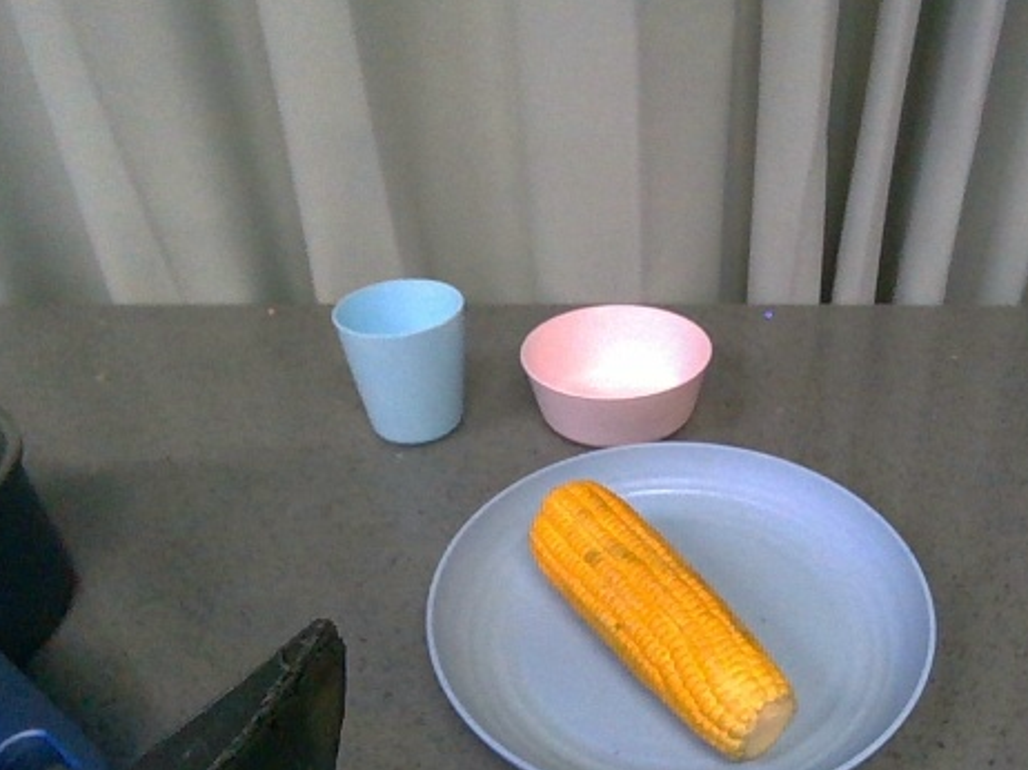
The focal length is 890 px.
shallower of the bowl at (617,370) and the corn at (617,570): The corn.
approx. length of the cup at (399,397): 102 millimetres.
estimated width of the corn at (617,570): 46 millimetres.
